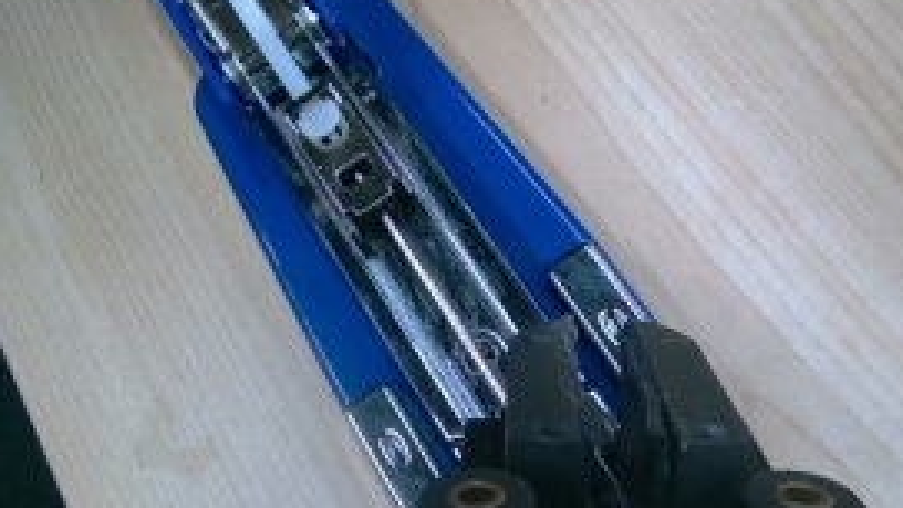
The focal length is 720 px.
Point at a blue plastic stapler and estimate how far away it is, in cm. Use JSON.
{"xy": [429, 250], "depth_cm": 12.4}
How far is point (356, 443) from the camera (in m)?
0.143
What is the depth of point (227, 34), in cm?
12.7
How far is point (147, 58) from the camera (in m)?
0.171
